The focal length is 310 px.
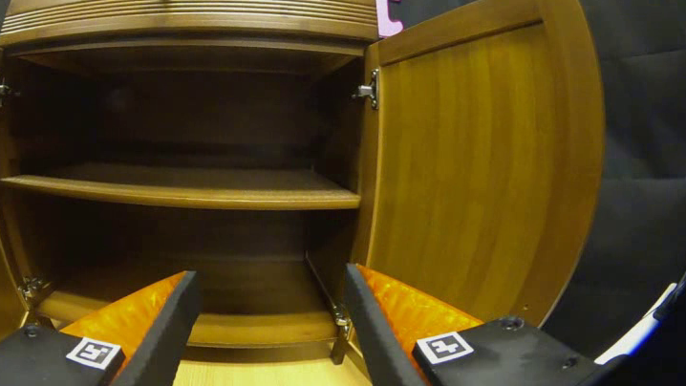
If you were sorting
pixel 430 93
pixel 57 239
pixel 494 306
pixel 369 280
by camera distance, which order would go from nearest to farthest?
pixel 369 280 < pixel 494 306 < pixel 430 93 < pixel 57 239

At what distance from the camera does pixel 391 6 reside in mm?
872

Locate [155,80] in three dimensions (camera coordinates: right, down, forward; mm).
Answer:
(-411, -277, 539)

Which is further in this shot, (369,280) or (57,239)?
(57,239)

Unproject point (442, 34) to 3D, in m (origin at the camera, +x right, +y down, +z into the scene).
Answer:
(0.103, -0.157, 0.240)

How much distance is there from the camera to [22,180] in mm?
245

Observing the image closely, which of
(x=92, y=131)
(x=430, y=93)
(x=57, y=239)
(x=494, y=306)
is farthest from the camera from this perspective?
(x=92, y=131)

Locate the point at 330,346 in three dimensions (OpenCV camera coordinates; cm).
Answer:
(-0.5, 39.6, 61.8)

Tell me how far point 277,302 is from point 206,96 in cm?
53.9

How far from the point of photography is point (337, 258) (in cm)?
55.3

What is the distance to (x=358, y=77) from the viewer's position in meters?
0.408

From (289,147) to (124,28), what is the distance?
490 millimetres

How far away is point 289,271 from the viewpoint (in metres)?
0.750

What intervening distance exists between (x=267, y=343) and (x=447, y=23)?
1.904 ft

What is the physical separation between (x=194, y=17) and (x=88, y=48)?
0.485 ft

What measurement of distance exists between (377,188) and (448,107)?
0.536 ft

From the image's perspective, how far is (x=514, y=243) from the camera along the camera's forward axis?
0.674 ft

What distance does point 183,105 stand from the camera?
1.913 ft

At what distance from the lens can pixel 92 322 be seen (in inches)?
2.99

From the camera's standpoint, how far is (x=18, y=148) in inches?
9.76

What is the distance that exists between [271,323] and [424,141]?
18.27 inches

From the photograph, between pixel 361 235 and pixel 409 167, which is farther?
pixel 361 235

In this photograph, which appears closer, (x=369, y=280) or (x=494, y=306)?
(x=369, y=280)
